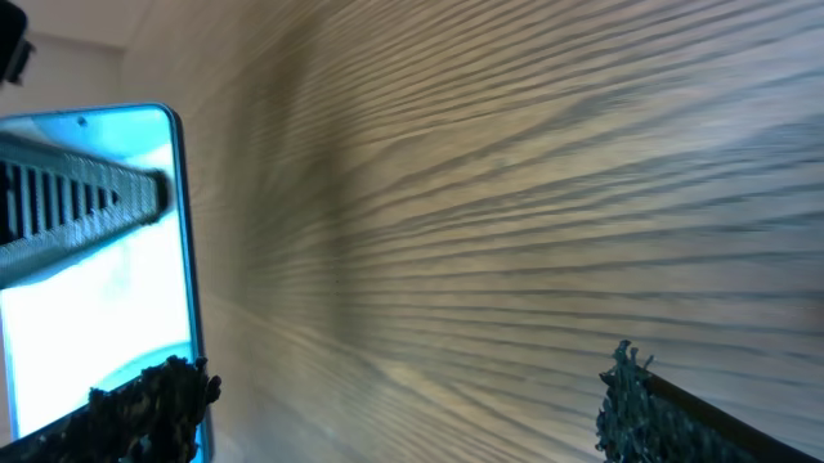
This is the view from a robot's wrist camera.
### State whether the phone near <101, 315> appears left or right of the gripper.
left

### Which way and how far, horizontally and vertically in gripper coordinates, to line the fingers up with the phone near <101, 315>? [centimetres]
left 12.8 cm; down 3.3 cm

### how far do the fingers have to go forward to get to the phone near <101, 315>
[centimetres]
6.9 cm

